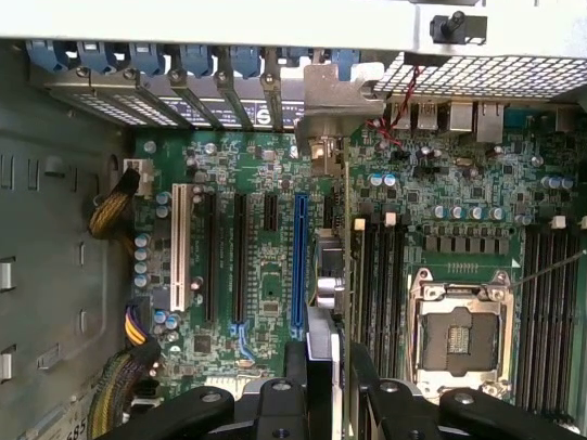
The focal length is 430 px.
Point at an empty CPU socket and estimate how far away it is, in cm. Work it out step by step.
Location: (458, 338)
Endpoints: (408, 334), (511, 338)
Span in the image = √((511 − 408)² + (338 − 334)²) = 103 px
Actual span ≈ 7.4 cm
Distance = focal length × actual span / span in the image = 430 × 7.4 / 103 = 30.9 cm
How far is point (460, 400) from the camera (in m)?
0.102
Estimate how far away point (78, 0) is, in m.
0.141
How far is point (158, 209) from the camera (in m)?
0.287
